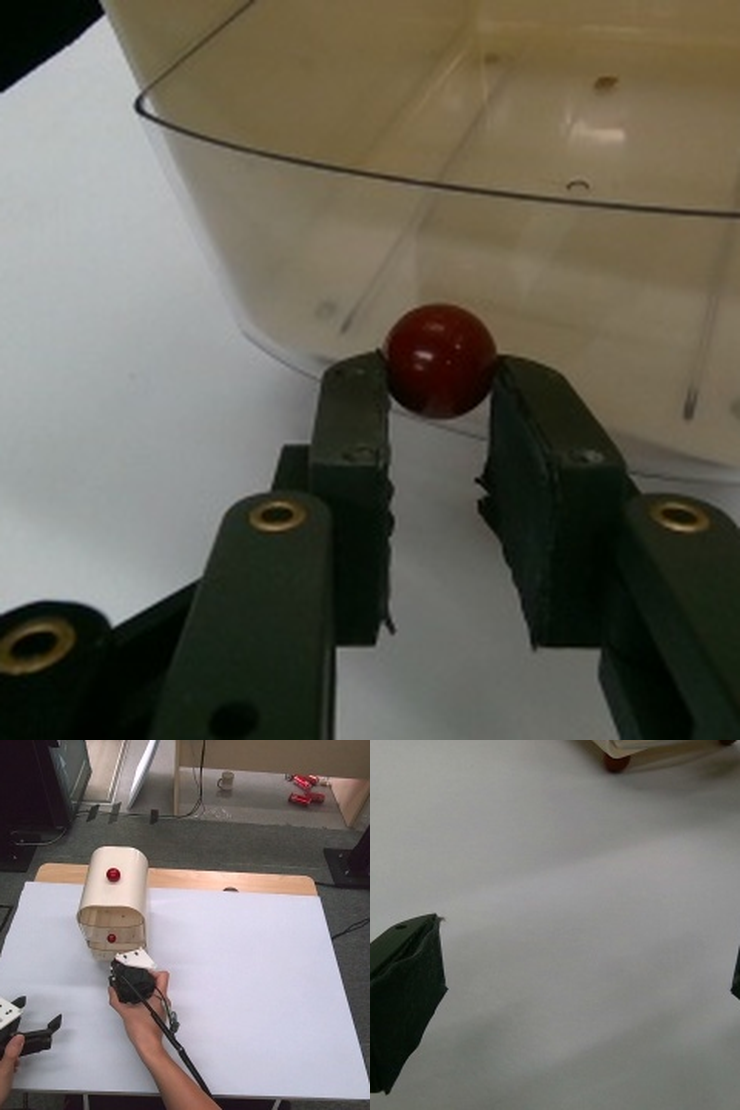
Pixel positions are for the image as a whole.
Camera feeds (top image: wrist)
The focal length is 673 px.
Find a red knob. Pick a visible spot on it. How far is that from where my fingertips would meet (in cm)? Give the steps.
Where the fingertips would meet: pixel (437, 408), depth ~ 11.2 cm
Red knob: pixel (439, 358), depth ~ 10.2 cm
Ahead = object depth - fingertip depth = 10.2 - 11.2 = -1.0 cm
Right of the fingertips ~ 0.0 cm
Down from the fingertips ~ -0.8 cm
Distance = sqrt(ahead**2 + right**2 + down**2) = sqrt((-1.0)**2 + 0.0**2 + (-0.8)**2) = 1.3 cm
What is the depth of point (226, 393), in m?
0.18
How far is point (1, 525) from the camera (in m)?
0.17
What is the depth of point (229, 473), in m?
0.16
